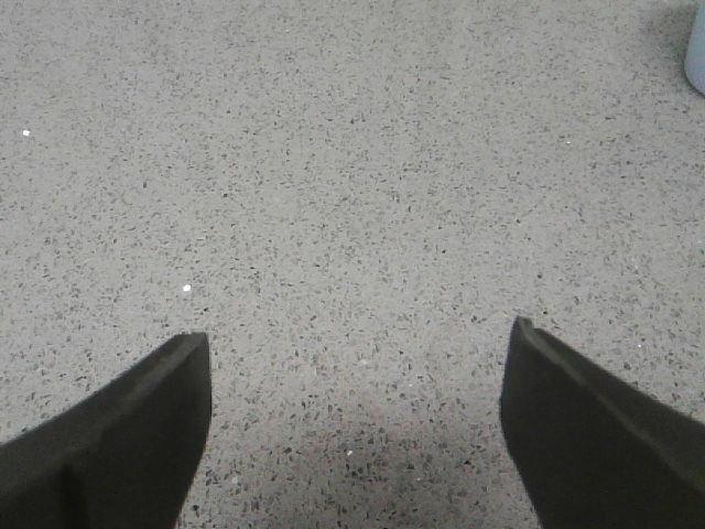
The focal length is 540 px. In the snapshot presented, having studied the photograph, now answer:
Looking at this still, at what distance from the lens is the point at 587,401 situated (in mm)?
81

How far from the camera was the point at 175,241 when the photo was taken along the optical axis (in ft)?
0.960

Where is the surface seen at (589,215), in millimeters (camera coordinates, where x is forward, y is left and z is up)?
(288, -124, 14)

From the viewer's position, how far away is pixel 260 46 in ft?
1.221

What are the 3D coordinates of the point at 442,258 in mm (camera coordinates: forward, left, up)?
(279, -46, -8)

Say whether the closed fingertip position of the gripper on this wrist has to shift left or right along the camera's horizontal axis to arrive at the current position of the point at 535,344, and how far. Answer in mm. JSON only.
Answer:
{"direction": "right", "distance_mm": 34}

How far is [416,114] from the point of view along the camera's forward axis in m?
0.332

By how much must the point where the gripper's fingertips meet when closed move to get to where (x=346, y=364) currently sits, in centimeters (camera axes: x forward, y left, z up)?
(13.6, 0.3, -2.4)

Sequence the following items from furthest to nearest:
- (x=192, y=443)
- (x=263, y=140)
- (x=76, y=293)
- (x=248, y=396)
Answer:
(x=263, y=140) → (x=76, y=293) → (x=248, y=396) → (x=192, y=443)

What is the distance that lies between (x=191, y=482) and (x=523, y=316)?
19.1cm

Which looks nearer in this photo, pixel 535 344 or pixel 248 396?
pixel 535 344

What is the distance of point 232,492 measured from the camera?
227mm

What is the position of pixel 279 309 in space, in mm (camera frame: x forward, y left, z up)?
(269, 37, -33)

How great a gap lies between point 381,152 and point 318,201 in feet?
0.161

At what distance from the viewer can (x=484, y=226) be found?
0.943 feet

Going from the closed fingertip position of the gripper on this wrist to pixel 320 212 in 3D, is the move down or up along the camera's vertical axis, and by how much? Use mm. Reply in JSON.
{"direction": "up", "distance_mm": 50}

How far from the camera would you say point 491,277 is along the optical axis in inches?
10.70

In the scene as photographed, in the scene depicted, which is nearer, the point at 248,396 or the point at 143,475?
the point at 143,475

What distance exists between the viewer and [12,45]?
0.387 m

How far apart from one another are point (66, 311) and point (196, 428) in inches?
7.94

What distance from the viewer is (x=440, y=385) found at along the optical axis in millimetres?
245

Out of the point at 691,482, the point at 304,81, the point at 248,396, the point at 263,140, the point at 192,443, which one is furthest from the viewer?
the point at 304,81

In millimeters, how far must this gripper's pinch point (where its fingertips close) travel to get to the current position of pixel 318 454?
130

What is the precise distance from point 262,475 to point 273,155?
0.573ft

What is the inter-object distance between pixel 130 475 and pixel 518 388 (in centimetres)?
7.0

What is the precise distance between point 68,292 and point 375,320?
157mm
